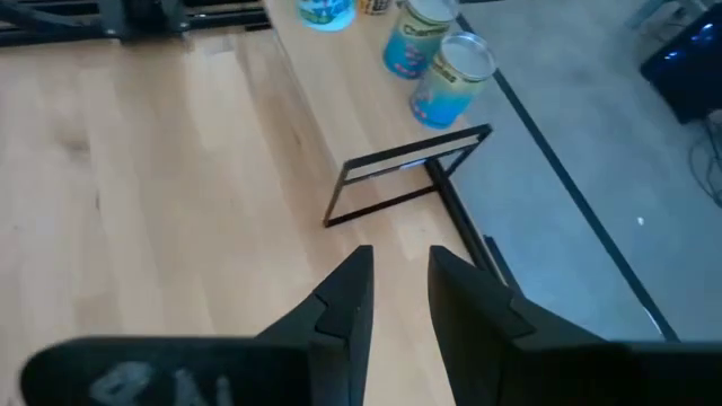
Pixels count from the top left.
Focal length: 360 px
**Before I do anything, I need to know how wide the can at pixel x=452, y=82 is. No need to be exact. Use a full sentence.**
The width across the can at pixel x=452, y=82 works out to 6 centimetres.

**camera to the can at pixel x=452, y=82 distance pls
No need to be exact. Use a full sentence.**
The range from the camera to the can at pixel x=452, y=82 is 40 centimetres.

